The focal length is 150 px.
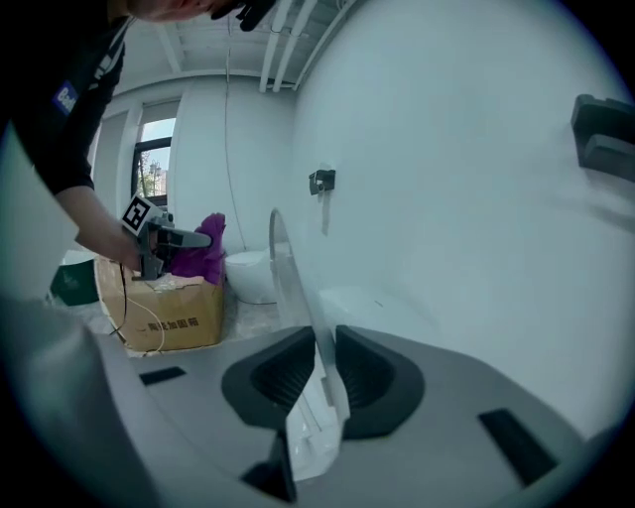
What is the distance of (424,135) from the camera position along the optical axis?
32.9 centimetres

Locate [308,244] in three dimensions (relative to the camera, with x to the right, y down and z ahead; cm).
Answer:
(-11.4, -7.8, 128.6)

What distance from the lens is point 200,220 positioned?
58.62 inches

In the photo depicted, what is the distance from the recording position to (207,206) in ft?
4.88

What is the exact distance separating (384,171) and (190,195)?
2.02m

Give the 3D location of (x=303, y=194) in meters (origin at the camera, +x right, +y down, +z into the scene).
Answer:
(-0.169, -0.547, 1.335)

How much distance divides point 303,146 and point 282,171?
0.53 m

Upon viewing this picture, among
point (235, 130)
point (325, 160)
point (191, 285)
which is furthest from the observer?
point (235, 130)

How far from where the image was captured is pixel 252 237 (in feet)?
5.83

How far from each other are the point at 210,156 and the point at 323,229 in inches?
66.42

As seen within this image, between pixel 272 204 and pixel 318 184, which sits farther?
pixel 272 204

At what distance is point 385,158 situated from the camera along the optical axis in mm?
487

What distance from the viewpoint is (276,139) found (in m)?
1.58

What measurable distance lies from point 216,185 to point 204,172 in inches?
8.77

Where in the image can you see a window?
[154, 159]

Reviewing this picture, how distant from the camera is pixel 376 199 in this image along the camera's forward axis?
56.2cm

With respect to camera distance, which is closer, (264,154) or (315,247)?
(315,247)

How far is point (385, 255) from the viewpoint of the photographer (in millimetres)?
545
